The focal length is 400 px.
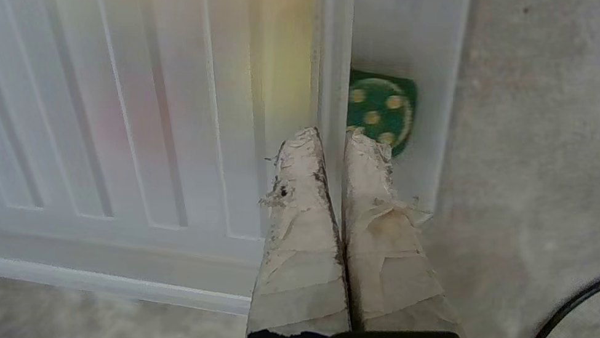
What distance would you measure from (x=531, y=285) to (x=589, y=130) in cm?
12.7

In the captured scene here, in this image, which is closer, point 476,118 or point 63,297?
point 476,118

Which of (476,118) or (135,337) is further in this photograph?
(135,337)

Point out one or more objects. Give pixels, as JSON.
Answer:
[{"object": "flat ribbed clear lid", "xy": [105, 98]}]

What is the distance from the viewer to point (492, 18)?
275 millimetres

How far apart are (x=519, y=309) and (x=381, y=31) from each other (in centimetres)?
24.7

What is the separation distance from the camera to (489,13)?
0.902 feet

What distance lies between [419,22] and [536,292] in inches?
9.11

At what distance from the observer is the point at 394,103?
248 mm

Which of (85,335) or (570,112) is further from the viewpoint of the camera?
(85,335)

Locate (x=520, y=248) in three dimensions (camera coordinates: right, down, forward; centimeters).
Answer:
(17.2, 6.2, 31.1)

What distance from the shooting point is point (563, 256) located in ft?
1.018

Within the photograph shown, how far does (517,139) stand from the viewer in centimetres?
29.2

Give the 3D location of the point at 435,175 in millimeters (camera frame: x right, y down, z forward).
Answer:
(102, 5, 302)

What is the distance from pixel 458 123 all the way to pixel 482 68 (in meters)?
0.042

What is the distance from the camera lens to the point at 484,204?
305 millimetres

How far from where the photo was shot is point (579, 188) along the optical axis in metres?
0.297

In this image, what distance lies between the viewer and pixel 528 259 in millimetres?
313
